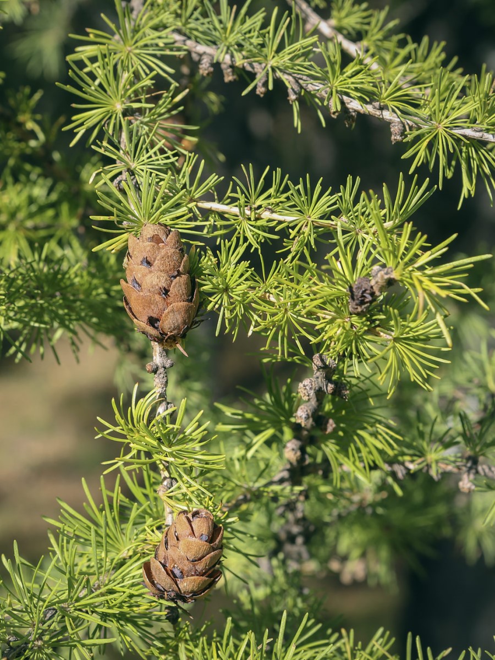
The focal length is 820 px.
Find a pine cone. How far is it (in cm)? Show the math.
Position in the image: (159, 286)
Edges: (150, 224), (169, 347)
Size in pixels = √((169 - 150)² + (347 - 224)²) = 124 px
Actual size ≈ 3.1 cm
Distance = focal length × actual size / size in pixels = 820 × 3.1 / 124 = 20.5 cm
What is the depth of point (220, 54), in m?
0.240
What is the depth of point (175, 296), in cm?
20.3
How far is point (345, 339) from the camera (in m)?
0.206
